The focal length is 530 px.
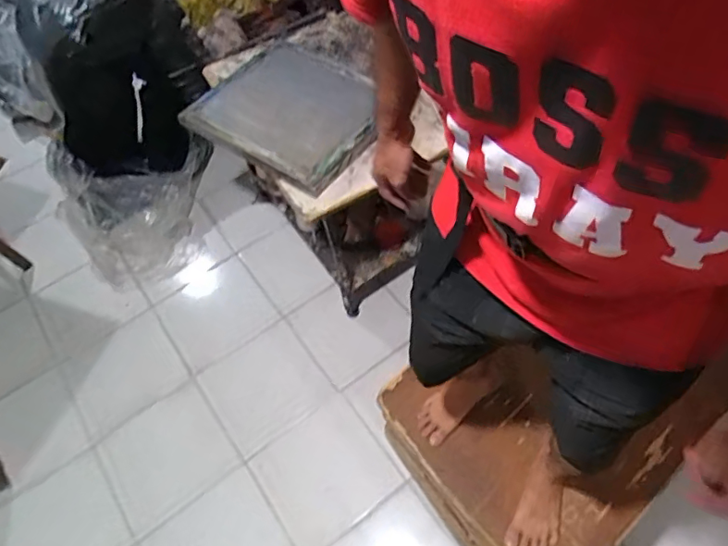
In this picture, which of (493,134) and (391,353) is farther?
(391,353)

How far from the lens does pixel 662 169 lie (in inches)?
9.62

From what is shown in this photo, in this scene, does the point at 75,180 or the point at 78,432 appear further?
the point at 75,180

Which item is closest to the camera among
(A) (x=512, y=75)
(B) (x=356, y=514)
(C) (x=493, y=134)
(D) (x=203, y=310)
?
(A) (x=512, y=75)

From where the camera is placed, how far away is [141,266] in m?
2.43

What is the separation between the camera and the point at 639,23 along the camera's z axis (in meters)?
0.20

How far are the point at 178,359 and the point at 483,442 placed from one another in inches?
53.52

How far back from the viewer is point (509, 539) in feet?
3.67

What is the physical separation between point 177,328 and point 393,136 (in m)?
1.77

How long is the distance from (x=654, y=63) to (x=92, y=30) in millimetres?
2634

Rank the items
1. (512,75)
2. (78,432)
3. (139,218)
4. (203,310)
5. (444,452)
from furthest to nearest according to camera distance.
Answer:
(139,218), (203,310), (78,432), (444,452), (512,75)

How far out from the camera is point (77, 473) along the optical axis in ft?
6.27

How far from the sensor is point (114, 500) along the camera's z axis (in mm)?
1867

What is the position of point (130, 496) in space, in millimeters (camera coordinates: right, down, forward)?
(-798, 770, 1882)

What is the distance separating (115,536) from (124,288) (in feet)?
3.29

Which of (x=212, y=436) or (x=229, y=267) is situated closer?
(x=212, y=436)

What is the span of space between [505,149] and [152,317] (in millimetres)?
2175

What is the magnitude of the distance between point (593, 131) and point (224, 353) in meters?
1.99

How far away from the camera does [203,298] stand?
2295 mm

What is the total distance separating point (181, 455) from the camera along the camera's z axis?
1955mm

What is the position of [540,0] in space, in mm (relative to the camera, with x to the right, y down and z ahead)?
(76, -117, 221)

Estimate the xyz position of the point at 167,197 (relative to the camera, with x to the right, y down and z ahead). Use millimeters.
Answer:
(-873, -338, 2438)

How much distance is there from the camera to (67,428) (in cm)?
199.6
